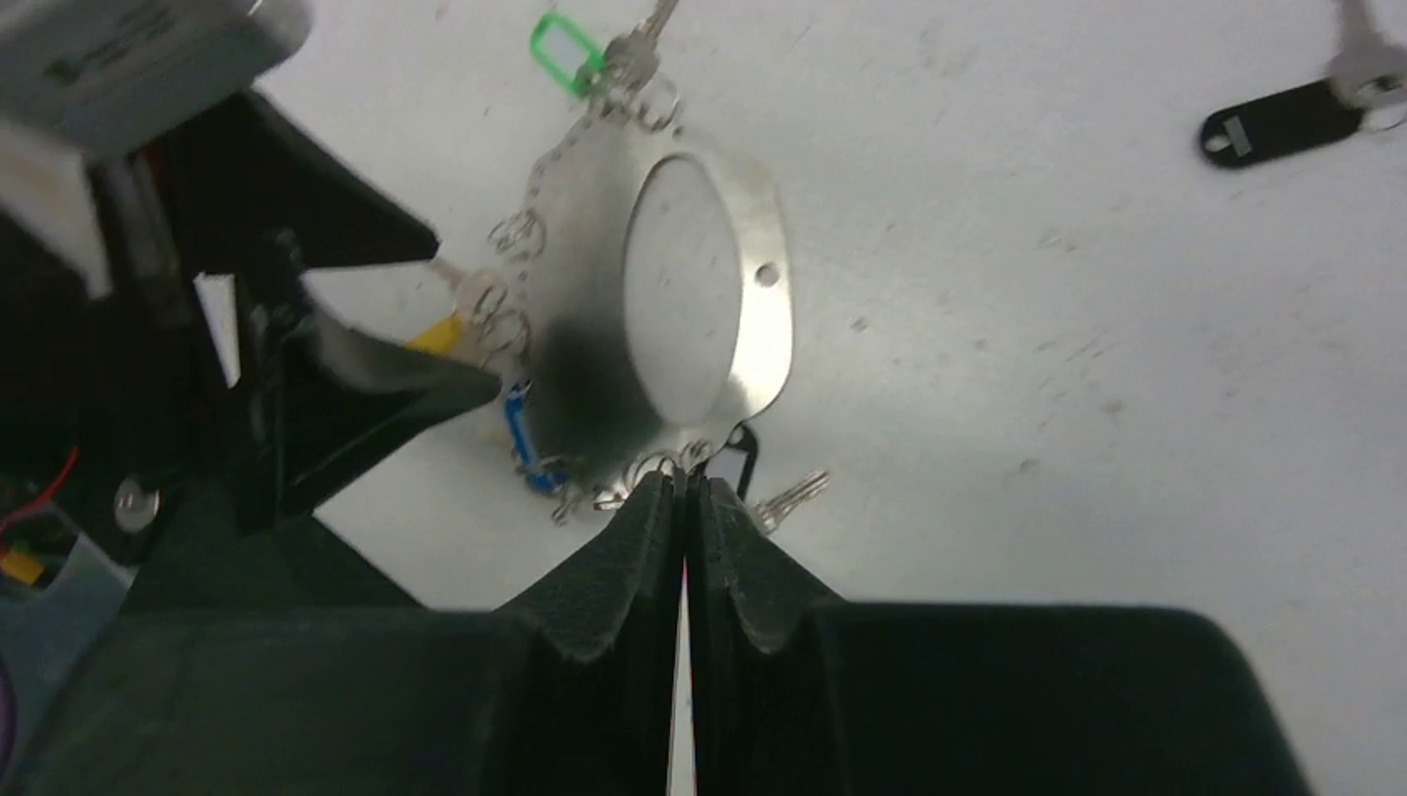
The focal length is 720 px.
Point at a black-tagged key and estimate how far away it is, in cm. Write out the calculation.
Position in the image: (1296, 120)
Opposite edges: (1271, 96), (1289, 155)
Size in the image = sqrt((1289 - 1271)^2 + (155 - 96)^2) = 62 px
Physical size: about 2.1 cm
Distance = focal length * physical size / size in the image = 720 * 2.1 / 62 = 24.4 cm
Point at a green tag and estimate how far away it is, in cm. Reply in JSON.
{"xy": [573, 82], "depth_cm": 32.2}
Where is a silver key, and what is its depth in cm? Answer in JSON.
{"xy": [1369, 62], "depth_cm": 23.2}
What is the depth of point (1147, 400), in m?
0.240
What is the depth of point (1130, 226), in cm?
24.8
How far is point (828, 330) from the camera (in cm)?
27.5
